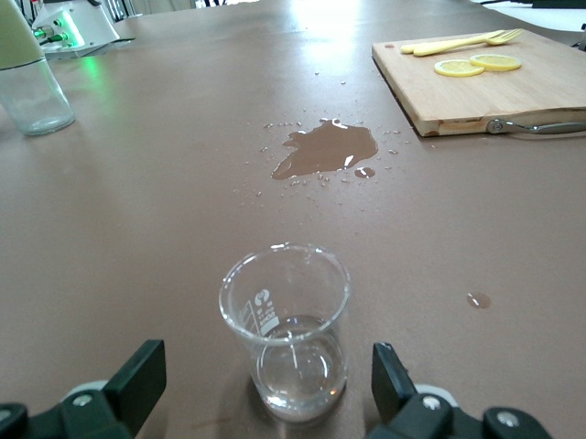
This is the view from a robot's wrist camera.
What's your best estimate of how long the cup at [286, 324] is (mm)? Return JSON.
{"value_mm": 83}
